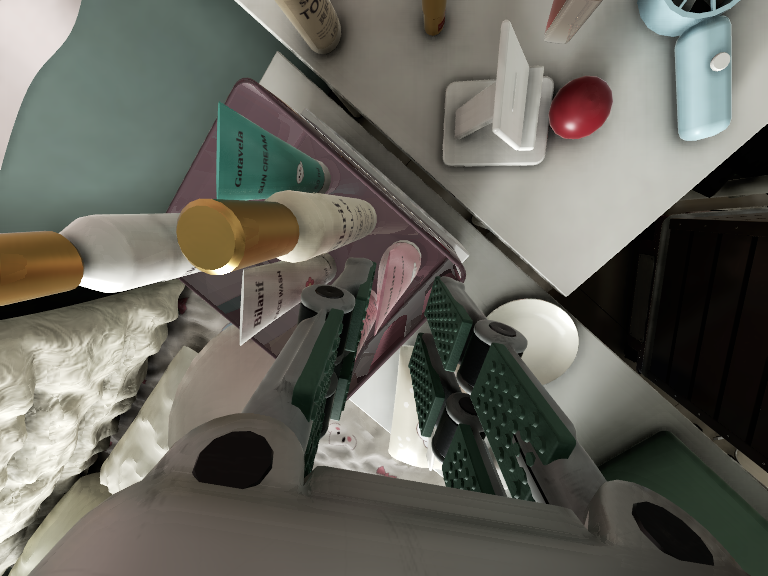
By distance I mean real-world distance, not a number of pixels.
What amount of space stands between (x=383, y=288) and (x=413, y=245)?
114mm

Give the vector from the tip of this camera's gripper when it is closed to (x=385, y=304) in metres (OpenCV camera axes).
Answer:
(-0.004, -0.011, 0.037)

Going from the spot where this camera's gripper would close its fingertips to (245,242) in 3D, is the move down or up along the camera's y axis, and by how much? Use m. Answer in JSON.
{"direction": "up", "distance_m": 0.034}

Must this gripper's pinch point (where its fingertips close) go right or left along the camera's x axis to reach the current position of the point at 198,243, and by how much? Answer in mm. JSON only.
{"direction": "left", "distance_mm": 60}

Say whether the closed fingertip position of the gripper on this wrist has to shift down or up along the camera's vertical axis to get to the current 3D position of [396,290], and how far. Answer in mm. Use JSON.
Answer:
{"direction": "up", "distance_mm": 19}

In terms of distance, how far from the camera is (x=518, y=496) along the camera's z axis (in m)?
0.060

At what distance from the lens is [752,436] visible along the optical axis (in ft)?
2.114

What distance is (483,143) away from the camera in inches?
12.87

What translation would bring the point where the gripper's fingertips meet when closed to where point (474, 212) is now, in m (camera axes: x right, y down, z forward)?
(0.103, -0.110, 0.226)

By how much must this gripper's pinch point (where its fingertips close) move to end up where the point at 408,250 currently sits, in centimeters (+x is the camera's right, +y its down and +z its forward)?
(1.3, -4.7, 8.5)

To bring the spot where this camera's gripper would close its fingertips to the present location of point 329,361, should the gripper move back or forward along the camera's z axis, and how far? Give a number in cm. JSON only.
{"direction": "back", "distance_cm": 6.7}

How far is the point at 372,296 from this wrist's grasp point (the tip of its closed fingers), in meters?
0.149

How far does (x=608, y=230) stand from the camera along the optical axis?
1.105 feet

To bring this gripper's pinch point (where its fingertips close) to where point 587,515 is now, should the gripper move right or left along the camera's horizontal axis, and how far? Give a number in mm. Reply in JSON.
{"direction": "right", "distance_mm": 25}

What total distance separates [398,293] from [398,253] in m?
0.027

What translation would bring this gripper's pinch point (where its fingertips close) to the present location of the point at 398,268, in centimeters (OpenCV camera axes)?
(0.4, -3.1, 4.5)

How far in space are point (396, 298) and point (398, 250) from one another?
0.030m

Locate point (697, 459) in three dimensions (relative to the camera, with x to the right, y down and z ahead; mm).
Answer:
(365, 200, 346)

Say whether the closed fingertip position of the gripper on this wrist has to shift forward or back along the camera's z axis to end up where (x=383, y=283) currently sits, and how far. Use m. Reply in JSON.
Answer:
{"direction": "forward", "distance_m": 0.027}

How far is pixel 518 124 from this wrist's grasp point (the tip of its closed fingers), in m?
0.242
